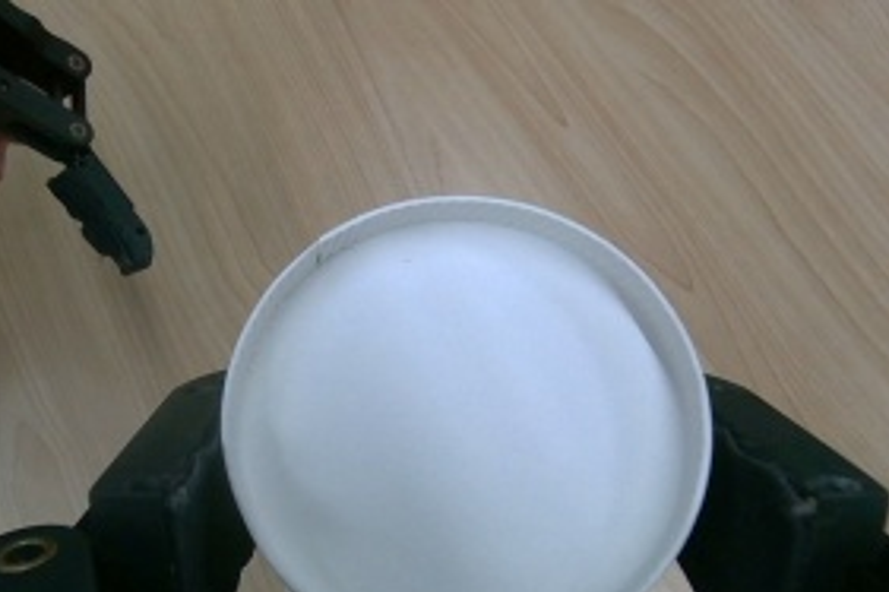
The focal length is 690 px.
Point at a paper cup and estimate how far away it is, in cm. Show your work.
Pixel: (466, 416)
Edge pixels: (264, 550), (670, 310)
Apparent size = √((670 − 264)² + (550 − 310)²) = 472 px
Real size ≈ 5.4 cm
Depth = focal length × real size ÷ apparent size = 690 × 5.4 ÷ 472 = 7.9 cm
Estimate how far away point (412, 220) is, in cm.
8.5
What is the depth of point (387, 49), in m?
0.347
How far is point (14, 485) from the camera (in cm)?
29.2
